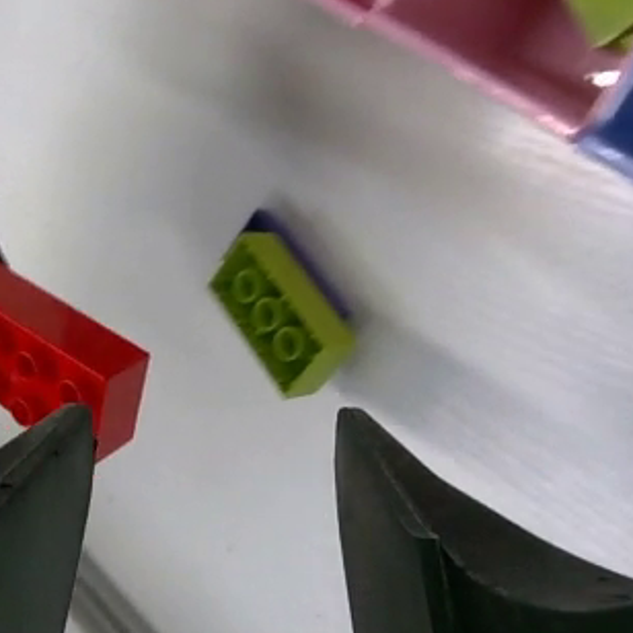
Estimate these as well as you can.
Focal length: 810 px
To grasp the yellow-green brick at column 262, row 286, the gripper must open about 3.7 cm.
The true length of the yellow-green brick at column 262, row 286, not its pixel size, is 6.9 cm.
